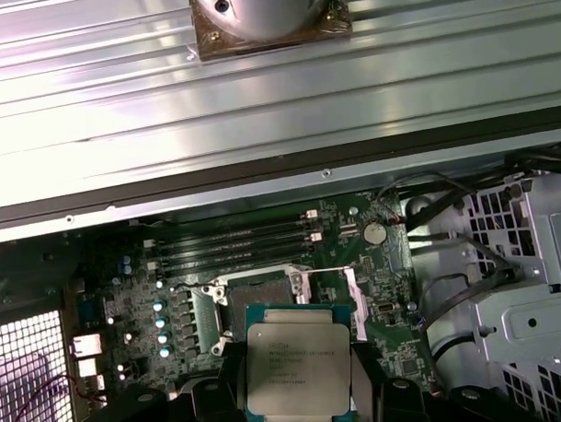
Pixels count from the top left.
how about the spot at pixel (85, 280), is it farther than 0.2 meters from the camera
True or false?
True

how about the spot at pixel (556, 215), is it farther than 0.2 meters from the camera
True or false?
True

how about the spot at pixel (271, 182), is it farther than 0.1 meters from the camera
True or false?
True

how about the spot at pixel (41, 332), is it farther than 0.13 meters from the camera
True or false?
True

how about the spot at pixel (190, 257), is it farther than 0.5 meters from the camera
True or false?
False

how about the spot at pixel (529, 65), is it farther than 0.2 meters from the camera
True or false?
True

